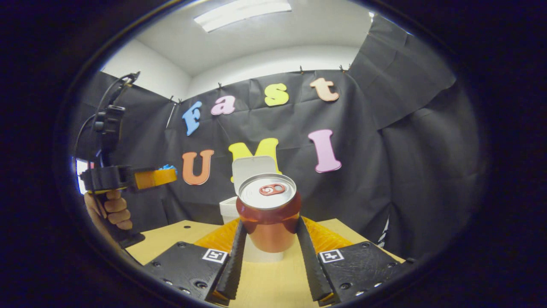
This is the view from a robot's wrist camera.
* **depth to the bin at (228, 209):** 15.3 in.
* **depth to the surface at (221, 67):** 62.6 in.
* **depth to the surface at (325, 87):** 34.2 in.
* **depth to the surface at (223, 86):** 44.0 in.
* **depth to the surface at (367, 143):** 28.7 in.
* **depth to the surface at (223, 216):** 15.4 in.
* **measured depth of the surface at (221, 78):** 59.8 in.
